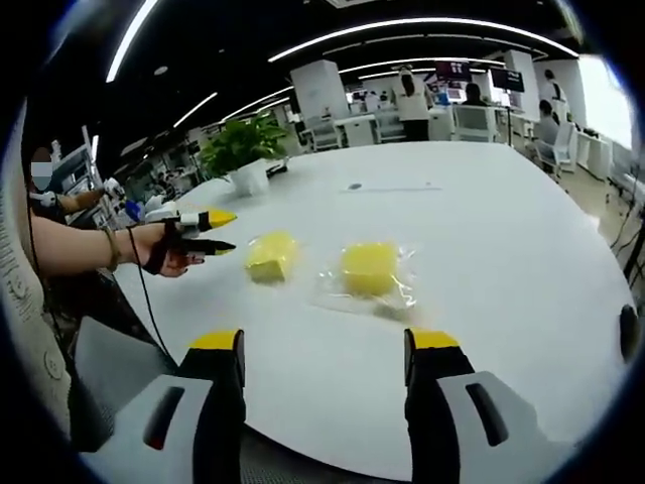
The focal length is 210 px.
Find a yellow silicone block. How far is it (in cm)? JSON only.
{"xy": [368, 264], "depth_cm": 27.9}
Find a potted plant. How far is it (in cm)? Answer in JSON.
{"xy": [240, 150], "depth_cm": 68.8}
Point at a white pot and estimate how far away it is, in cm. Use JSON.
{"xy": [249, 180], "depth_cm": 79.2}
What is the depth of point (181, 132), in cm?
446.7
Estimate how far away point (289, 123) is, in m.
4.909
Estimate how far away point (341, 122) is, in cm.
293.1
